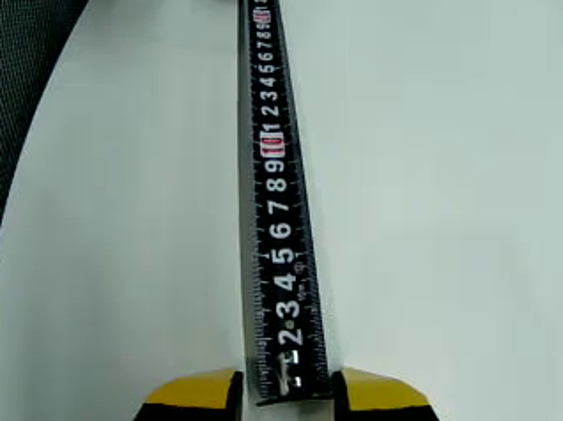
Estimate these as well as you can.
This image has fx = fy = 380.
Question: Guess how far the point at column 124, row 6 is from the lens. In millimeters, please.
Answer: 234mm, roughly.

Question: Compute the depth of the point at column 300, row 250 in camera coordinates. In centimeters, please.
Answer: The point at column 300, row 250 sits about 13.5cm away.

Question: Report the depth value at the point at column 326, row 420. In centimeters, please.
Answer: The depth is 12.1cm.

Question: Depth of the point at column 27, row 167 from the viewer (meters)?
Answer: Approximately 0.171m.

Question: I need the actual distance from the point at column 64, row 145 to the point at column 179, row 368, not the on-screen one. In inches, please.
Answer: Approximately 5.2in.

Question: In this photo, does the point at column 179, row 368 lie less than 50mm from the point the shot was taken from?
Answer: nope

